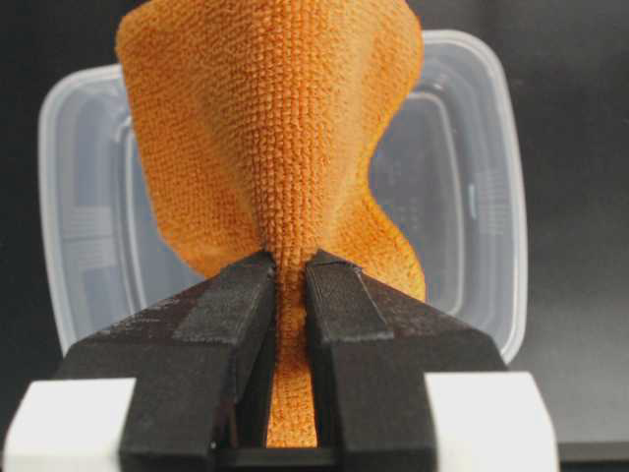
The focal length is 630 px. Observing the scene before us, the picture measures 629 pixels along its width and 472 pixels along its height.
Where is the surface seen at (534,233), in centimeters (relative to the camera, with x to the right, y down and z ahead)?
(12.1, 0.1, 32.7)

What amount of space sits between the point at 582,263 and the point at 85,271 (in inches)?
10.03

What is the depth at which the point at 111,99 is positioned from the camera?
0.997 feet

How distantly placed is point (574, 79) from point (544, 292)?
0.369 ft

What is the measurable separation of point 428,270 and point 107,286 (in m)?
0.163

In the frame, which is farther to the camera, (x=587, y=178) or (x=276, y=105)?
(x=587, y=178)

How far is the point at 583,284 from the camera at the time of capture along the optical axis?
32.6cm

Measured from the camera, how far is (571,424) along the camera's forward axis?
0.324 metres

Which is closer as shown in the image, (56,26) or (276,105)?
(276,105)

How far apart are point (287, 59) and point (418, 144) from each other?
0.180 metres

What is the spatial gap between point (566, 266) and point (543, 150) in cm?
6.2

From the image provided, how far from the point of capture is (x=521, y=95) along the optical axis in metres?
0.327

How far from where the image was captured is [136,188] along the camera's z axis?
32.4cm

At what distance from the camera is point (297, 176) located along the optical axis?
150 millimetres

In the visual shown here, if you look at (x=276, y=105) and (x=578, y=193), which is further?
(x=578, y=193)

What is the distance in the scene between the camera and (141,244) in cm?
32.4

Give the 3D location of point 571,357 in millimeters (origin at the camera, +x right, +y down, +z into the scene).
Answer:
(140, 66, 326)

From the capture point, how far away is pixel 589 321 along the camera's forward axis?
32.6 centimetres

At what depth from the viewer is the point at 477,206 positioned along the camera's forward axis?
31.2cm

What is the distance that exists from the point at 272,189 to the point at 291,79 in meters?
0.027

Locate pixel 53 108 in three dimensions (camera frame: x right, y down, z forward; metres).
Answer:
(-0.114, -0.056, 0.284)
